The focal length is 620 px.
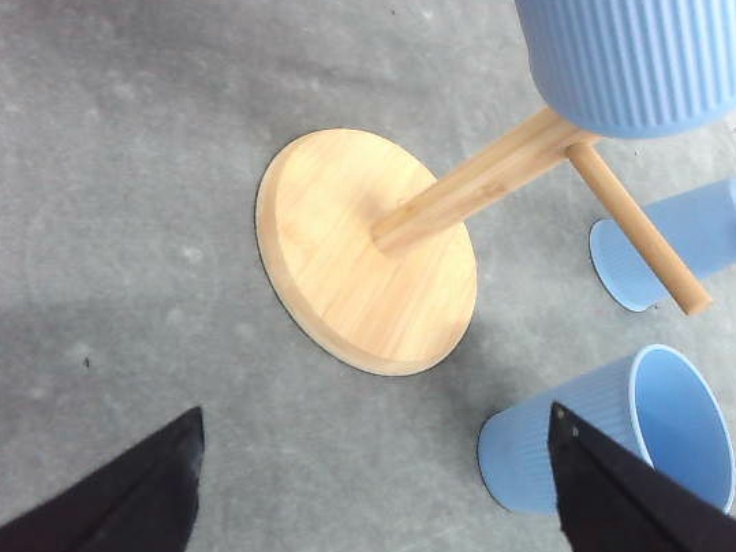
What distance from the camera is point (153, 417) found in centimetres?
26.0

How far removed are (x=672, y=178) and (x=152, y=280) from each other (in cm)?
59.2

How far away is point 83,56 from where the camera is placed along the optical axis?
303 millimetres

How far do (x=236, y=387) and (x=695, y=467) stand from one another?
0.23m

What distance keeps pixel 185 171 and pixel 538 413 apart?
0.22 meters

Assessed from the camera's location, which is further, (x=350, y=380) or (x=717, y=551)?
(x=350, y=380)

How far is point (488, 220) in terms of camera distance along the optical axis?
44.7 centimetres

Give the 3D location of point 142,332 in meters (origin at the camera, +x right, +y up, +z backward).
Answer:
(-0.097, -0.024, -0.270)

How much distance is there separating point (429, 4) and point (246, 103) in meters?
0.23

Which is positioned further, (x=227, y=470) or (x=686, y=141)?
(x=686, y=141)

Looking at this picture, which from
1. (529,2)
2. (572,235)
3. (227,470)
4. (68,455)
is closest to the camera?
(529,2)

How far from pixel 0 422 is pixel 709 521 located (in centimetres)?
23.1

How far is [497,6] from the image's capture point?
57.3 cm

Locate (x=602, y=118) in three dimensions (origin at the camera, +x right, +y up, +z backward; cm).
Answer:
(7.5, 5.1, -19.9)

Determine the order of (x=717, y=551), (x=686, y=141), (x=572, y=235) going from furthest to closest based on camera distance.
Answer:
1. (x=686, y=141)
2. (x=572, y=235)
3. (x=717, y=551)

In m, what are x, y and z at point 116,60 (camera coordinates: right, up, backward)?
(-0.125, 0.107, -0.313)

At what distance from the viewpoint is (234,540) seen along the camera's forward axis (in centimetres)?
26.1

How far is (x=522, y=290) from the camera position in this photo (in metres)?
0.44

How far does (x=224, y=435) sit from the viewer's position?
0.28m

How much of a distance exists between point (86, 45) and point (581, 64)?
0.24 metres

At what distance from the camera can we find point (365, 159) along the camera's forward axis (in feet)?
1.23

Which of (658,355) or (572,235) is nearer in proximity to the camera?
(658,355)

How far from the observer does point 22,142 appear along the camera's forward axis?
0.886 feet
